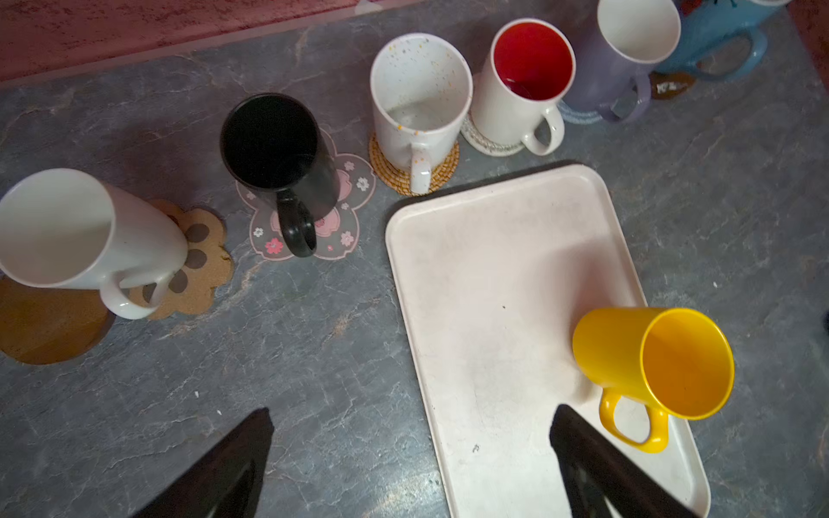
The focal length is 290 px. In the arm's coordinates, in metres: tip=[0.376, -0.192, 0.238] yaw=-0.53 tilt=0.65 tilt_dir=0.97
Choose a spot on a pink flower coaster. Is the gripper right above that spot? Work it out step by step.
Pink flower coaster: at (338, 227)
Where the gripper would land: (397, 348)
Offset right in the image ≈ -0.067 m
Offset up in the image ≈ 0.124 m
Image right, in the arm's axes = (cos(yaw), sin(yaw)) = (cos(-0.53), sin(-0.53)) = (0.863, -0.506)
Image up, in the arm's axes = (-sin(yaw), cos(yaw)) = (0.506, 0.863)
Move = offset right × image right + offset up × image up = -0.067 × (0.863, -0.506) + 0.124 × (0.506, 0.863) = (0.005, 0.141) m
Goal = tip + move = (0.376, -0.192) + (0.005, 0.141) = (0.381, -0.051) m
Length of the move = √(0.005² + 0.141²) = 0.141 m
Lined up (within 0.02 m)? 0.141 ≥ 0.02, so no
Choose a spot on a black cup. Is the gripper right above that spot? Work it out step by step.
Black cup: at (257, 134)
Where the gripper would land: (397, 348)
Offset right in the image ≈ -0.130 m
Offset up in the image ≈ 0.187 m
Image right, in the arm's axes = (cos(yaw), sin(yaw)) = (cos(-0.53), sin(-0.53)) = (0.863, -0.506)
Image up, in the arm's axes = (-sin(yaw), cos(yaw)) = (0.506, 0.863)
Move = offset right × image right + offset up × image up = -0.130 × (0.863, -0.506) + 0.187 × (0.506, 0.863) = (-0.018, 0.227) m
Goal = tip + move = (0.376, -0.192) + (-0.018, 0.227) = (0.358, 0.035) m
Length of the move = √((-0.018)² + 0.227²) = 0.228 m
Lined up (within 0.02 m)? 0.228 ≥ 0.02, so no
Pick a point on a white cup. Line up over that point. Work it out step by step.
White cup: at (531, 51)
Where the gripper would land: (397, 348)
Offset right in the image ≈ 0.139 m
Offset up in the image ≈ 0.288 m
Image right, in the arm's axes = (cos(yaw), sin(yaw)) = (cos(-0.53), sin(-0.53)) = (0.863, -0.506)
Image up, in the arm's axes = (-sin(yaw), cos(yaw)) = (0.506, 0.863)
Move = offset right × image right + offset up × image up = 0.139 × (0.863, -0.506) + 0.288 × (0.506, 0.863) = (0.266, 0.178) m
Goal = tip + move = (0.376, -0.192) + (0.266, 0.178) = (0.642, -0.014) m
Length of the move = √(0.266² + 0.178²) = 0.320 m
Lined up to begin with (within 0.02 m)? 0.320 ≥ 0.02, so no
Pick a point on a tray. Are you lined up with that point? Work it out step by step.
Tray: at (507, 256)
Where the gripper would land: (397, 348)
Offset right in the image ≈ 0.128 m
Offset up in the image ≈ 0.096 m
Image right, in the arm's axes = (cos(yaw), sin(yaw)) = (cos(-0.53), sin(-0.53)) = (0.863, -0.506)
Image up, in the arm's axes = (-sin(yaw), cos(yaw)) = (0.506, 0.863)
Move = offset right × image right + offset up × image up = 0.128 × (0.863, -0.506) + 0.096 × (0.506, 0.863) = (0.159, 0.018) m
Goal = tip + move = (0.376, -0.192) + (0.159, 0.018) = (0.535, -0.174) m
Length of the move = √(0.159² + 0.018²) = 0.160 m
Lined up (within 0.02 m)? 0.160 ≥ 0.02, so no
